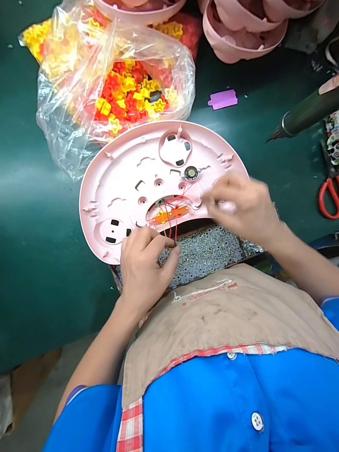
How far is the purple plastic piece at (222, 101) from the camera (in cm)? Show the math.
Opposite edges: (207, 103), (236, 96)
True size ≈ 7.0 cm
Apparent size = √((236 - 207)² + (103 - 96)²) = 30 px
Focal length ≈ 170 px
Distance = focal length × true size / apparent size = 170 × 7.0 / 30 = 39.7 cm
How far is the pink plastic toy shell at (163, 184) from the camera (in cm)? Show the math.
Opposite edges: (82, 230), (235, 150)
True size ≈ 35.2 cm
Apparent size = √((235 - 82)² + (230 - 150)²) = 173 px
Distance = focal length × true size / apparent size = 170 × 35.2 / 173 = 34.6 cm
